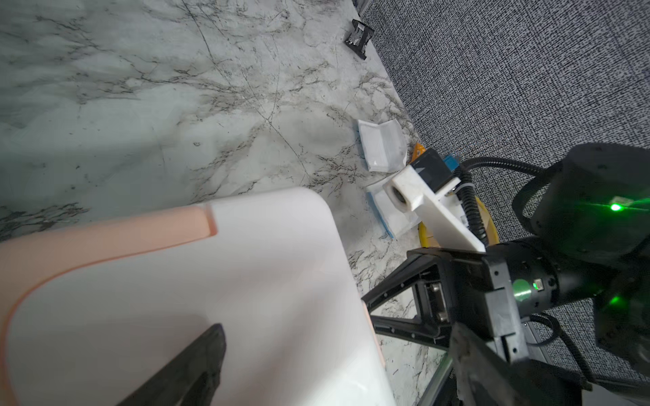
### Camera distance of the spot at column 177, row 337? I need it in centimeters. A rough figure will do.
9cm.

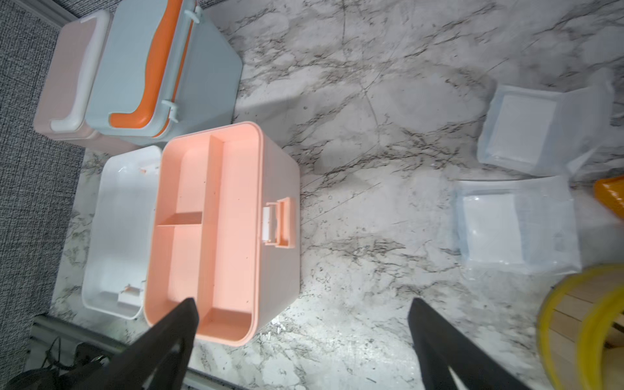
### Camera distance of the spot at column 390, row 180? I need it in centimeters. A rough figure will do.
32cm.

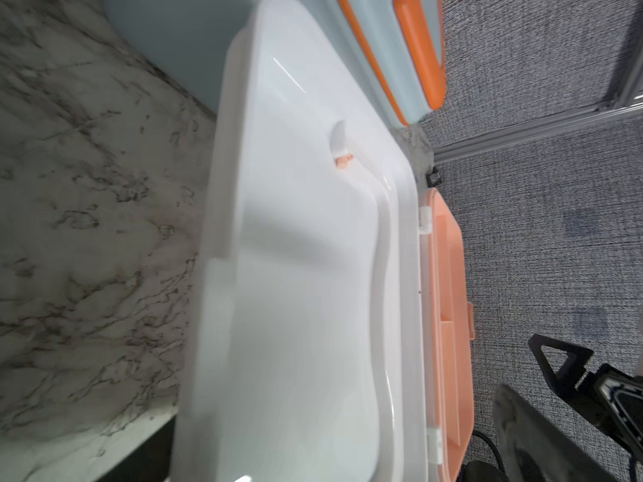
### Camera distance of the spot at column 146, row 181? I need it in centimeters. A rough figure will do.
17cm.

